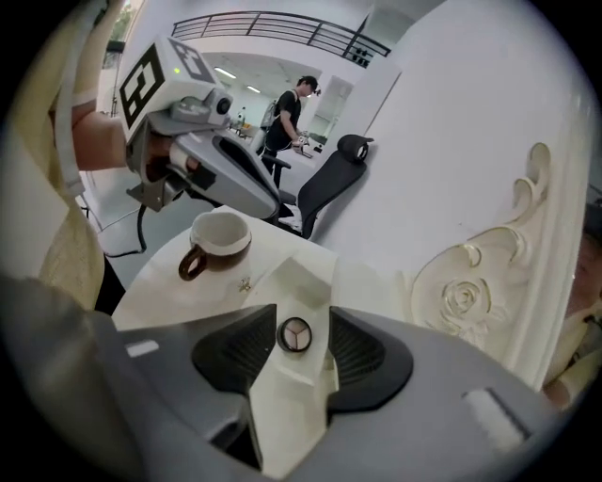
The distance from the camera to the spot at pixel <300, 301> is 233 mm.
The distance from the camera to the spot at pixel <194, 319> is 150 mm.
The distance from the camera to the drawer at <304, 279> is 223 mm.
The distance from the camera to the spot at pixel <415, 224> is 277 mm.
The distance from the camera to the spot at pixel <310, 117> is 2369 mm.
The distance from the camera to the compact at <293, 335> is 173 mm.
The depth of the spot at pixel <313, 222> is 909 mm.
